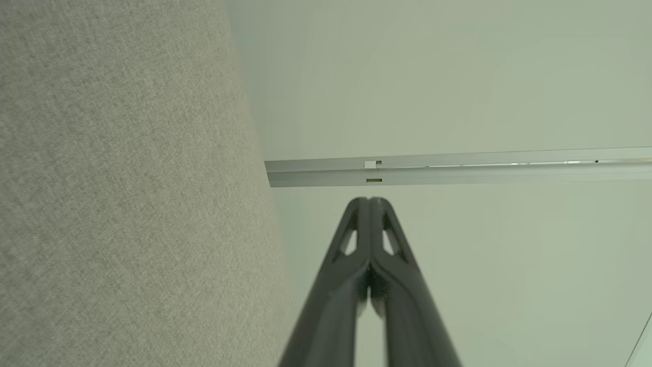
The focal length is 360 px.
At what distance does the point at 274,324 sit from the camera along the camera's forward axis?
1.423ft

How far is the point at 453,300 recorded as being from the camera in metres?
0.917

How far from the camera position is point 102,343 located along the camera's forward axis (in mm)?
181

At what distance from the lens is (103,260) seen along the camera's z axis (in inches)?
7.26

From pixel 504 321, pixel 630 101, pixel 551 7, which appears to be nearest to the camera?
pixel 551 7

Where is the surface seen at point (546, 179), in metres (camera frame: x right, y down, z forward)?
(0.459, -0.010, 0.708)

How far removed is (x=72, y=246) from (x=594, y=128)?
799 mm

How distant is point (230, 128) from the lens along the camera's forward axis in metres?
0.338

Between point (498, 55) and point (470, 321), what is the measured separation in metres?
0.699

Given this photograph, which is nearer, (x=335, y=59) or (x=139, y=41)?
(x=139, y=41)

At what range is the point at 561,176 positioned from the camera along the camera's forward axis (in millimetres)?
698

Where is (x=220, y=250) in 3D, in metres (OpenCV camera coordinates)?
(-0.087, 0.056, 0.305)

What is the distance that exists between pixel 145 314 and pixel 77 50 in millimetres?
143

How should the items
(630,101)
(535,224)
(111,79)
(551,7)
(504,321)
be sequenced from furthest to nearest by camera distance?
(504,321) > (535,224) > (630,101) > (551,7) > (111,79)

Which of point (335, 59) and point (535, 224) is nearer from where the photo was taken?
point (335, 59)

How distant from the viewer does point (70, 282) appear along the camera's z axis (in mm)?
166

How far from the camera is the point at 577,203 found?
0.725 meters

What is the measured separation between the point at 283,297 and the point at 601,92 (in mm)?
652

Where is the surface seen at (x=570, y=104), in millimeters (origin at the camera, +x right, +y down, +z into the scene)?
(453, -147, 626)

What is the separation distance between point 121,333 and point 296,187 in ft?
2.081

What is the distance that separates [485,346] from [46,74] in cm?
113.9

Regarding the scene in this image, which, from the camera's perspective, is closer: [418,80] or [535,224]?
[418,80]

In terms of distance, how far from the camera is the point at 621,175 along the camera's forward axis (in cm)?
67.1
